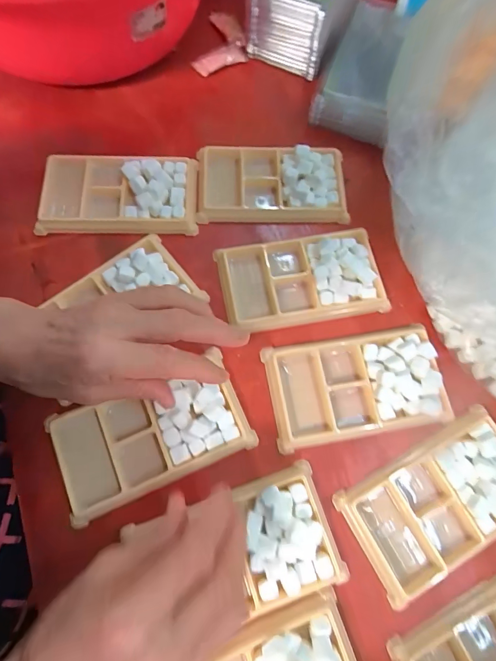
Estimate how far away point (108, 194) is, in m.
0.318
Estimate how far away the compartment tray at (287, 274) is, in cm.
30.5
